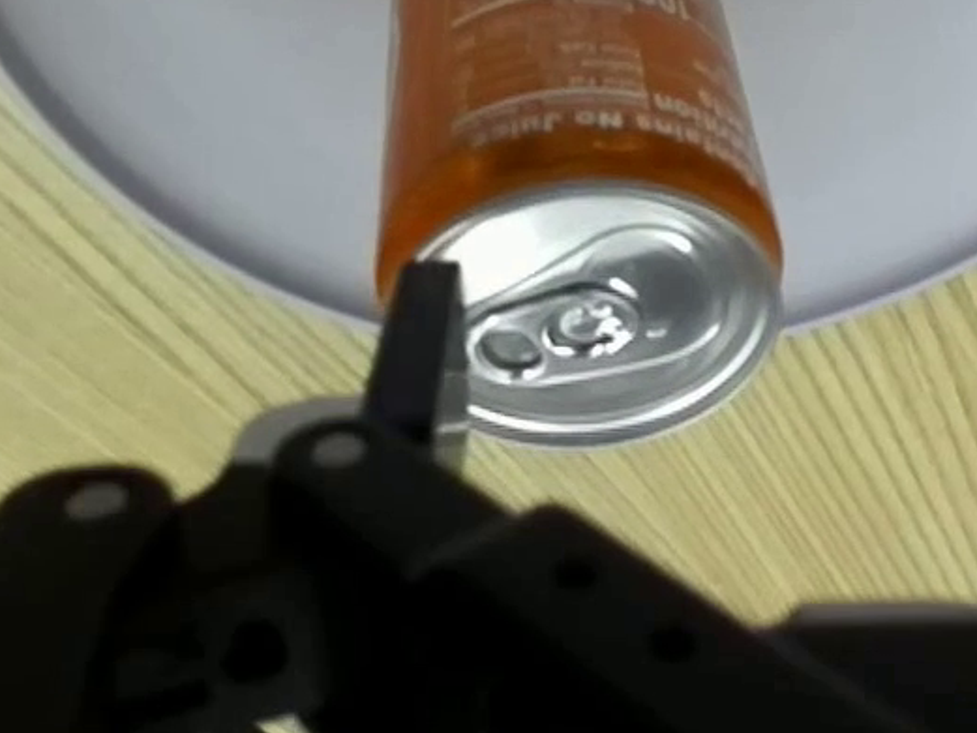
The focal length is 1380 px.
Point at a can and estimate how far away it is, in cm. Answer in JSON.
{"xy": [569, 156], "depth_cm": 17.1}
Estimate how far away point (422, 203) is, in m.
0.177
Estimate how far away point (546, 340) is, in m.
0.186
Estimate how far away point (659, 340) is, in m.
0.188
